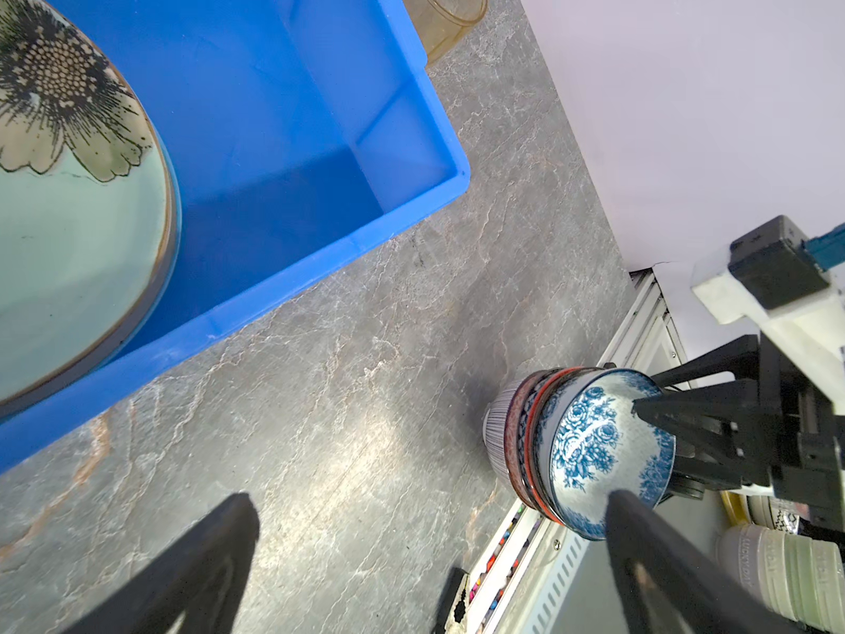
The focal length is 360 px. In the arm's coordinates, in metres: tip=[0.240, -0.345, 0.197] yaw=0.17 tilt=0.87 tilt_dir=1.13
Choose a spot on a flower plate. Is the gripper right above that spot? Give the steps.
Flower plate: pixel (20, 248)
Where the gripper would land: (266, 443)
Error right in the picture ≈ -0.120 m
Error up in the picture ≈ 0.091 m
Picture right, in the arm's axes = (cos(yaw), sin(yaw)) = (cos(0.17), sin(0.17)) = (0.986, 0.169)
Picture up, in the arm's axes = (-sin(yaw), cos(yaw)) = (-0.169, 0.986)
Move = error right × picture right + error up × picture up = -0.120 × (0.986, 0.169) + 0.091 × (-0.169, 0.986) = (-0.134, 0.069) m
Target = tip + move = (0.240, -0.345) + (-0.134, 0.069) = (0.106, -0.276) m
Distance to move = √((-0.134)² + 0.069²) = 0.151 m
Lined up (within 0.02 m)? 0.151 ≥ 0.02, so no
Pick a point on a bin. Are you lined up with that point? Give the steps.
Bin: pixel (328, 254)
Where the gripper would land: (266, 443)
Error right in the picture ≈ 0.000 m
Error up in the picture ≈ 0.093 m
Picture right, in the arm's axes = (cos(yaw), sin(yaw)) = (cos(0.17), sin(0.17)) = (0.986, 0.169)
Picture up, in the arm's axes = (-sin(yaw), cos(yaw)) = (-0.169, 0.986)
Move = error right × picture right + error up × picture up = 0.000 × (0.986, 0.169) + 0.093 × (-0.169, 0.986) = (-0.016, 0.092) m
Target = tip + move = (0.240, -0.345) + (-0.016, 0.092) = (0.224, -0.253) m
Distance to move = √((-0.016)² + 0.092²) = 0.093 m
Lined up (within 0.02 m)? 0.093 ≥ 0.02, so no
